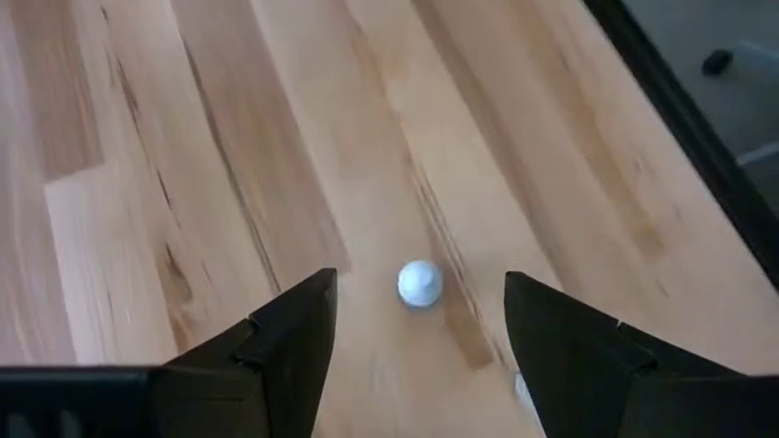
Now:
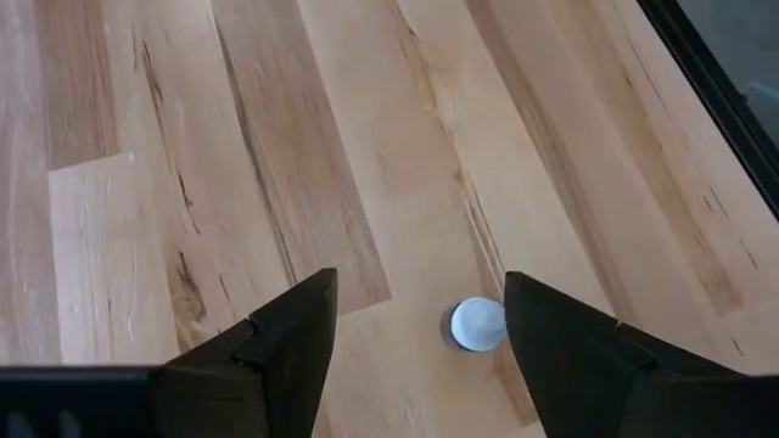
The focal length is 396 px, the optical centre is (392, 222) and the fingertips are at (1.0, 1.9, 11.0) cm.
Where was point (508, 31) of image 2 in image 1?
[449, 19]
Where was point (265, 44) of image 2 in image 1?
[228, 52]
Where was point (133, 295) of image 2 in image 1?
[128, 286]
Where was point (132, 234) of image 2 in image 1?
[122, 233]
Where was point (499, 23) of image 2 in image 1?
[441, 13]
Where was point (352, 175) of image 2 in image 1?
[312, 164]
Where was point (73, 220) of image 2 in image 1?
[70, 226]
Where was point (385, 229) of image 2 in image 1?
[344, 209]
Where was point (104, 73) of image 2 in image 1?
[84, 92]
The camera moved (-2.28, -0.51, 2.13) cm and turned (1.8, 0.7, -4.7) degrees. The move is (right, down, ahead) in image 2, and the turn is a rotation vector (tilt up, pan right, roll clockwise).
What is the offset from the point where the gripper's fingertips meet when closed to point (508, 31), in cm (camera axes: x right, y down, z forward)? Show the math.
Match in image 1: (449, 19)
Lens distortion: small
With the camera's turn undone = (449, 19) rotated by (-1.8, -0.7, 4.7) degrees = (459, 40)
Disparity in x = 459 − 508 = -49 px
Pixels from centre = 459 − 392 = 67 px
Depth = (focal length × move right − pixels from centre × move ahead) / disparity = (396 × (-2.28) − 67 × 2.13) / (-49) = (-902.88 − 142.71) / (-49) = -1045.59 / (-49) = 21.3 cm
Right of the camera ≈ 6.3 cm
Down from the camera ≈ -10.5 cm
Offset = (right, down, depth) − fingertips = (6.3, -10.5, 21.3) − (1.0, 1.9, 11.0) = (5.3, -12.4, 10.3) cm
Between the fingers? no
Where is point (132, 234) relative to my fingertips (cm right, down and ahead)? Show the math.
Match in image 1: (122, 233)
Lens distortion: small
With the camera's turn undone = (122, 233) rotated by (-1.8, -0.7, 4.7) degrees = (114, 223)
Disparity in x = 114 − 132 = -18 px
Pixels from centre = 114 − 392 = -278 px
Depth = (focal length × move right − pixels from centre × move ahead) / disparity = (396 × (-2.28) − (-278) × 2.13) / (-18) = (-902.88 − (-592.14)) / (-18) = -310.74 / (-18) = 17.3 cm
Right of the camera = (x − centre x) × depth / focal length = (132 − 392) × 17.3 / 396 = -11.4 cm
Down from the camera = (y − centre y) × depth / focal length = (234 − 222) × 17.3 / 396 = 0.5 cm
Offset = (right, down, depth) − fingertips = (-11.4, 0.5, 17.3) − (1.0, 1.9, 11.0) = (-12.4, -1.4, 6.3) cm
Between the fingers? no
